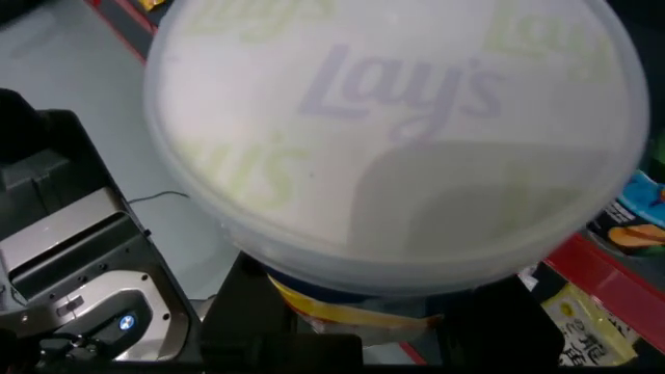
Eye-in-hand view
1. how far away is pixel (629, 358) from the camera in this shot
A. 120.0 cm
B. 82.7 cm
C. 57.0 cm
C
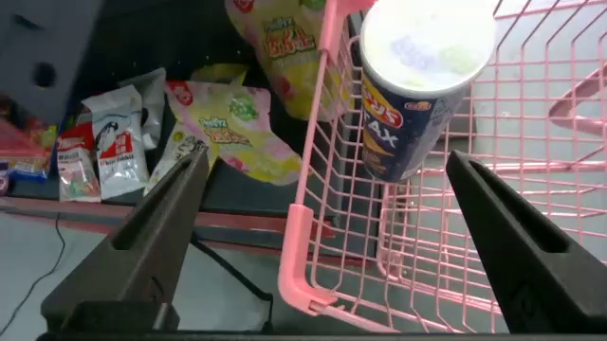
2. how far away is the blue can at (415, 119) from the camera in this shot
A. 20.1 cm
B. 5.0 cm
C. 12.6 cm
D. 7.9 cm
A
